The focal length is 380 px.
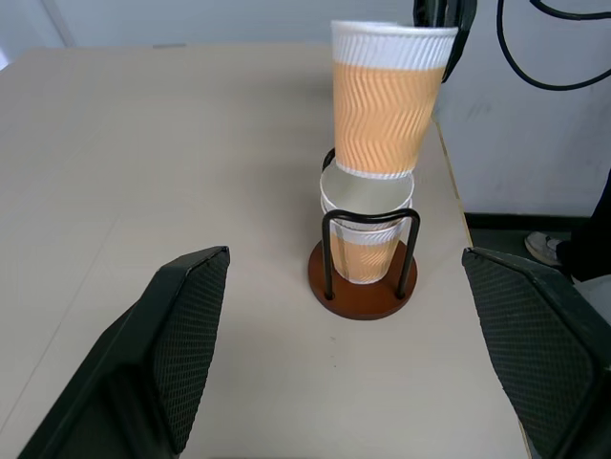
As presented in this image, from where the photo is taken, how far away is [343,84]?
8.62 inches

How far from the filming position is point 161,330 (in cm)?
6.3

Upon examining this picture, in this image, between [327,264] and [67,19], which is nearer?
[327,264]

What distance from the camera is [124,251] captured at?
393 mm

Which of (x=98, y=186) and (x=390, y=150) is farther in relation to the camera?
(x=98, y=186)

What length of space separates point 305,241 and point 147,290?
318mm

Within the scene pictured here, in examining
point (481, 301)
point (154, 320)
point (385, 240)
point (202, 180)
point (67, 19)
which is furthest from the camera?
point (67, 19)

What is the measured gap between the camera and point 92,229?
0.415 m

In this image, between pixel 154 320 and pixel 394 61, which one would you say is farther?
pixel 394 61

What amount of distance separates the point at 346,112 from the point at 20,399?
1.121 ft

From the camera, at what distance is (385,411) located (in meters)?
0.284

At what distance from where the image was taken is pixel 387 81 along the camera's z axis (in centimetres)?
20.3

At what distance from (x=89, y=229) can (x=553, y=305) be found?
451mm

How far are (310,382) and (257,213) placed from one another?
19.0 centimetres

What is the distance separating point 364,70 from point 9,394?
1.214ft

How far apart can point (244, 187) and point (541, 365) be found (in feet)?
1.298

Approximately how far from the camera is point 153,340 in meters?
0.061

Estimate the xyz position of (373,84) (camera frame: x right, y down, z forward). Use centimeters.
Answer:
(3.7, -8.0, 20.6)

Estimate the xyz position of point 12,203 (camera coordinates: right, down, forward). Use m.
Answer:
(-0.356, -0.033, 0.451)

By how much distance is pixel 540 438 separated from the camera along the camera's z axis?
7.1cm

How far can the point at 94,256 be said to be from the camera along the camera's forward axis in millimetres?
392

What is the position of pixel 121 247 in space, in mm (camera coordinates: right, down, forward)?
(-195, 18, 397)

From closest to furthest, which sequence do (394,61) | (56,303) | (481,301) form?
(481,301) → (394,61) → (56,303)
